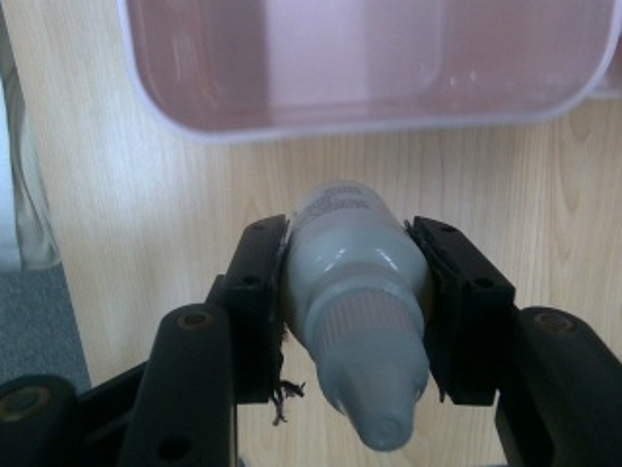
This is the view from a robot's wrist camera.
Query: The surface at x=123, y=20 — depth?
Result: roughly 12.3 cm
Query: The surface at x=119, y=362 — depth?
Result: roughly 30.2 cm
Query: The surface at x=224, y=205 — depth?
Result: roughly 27.3 cm
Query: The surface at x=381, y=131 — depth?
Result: roughly 26.8 cm
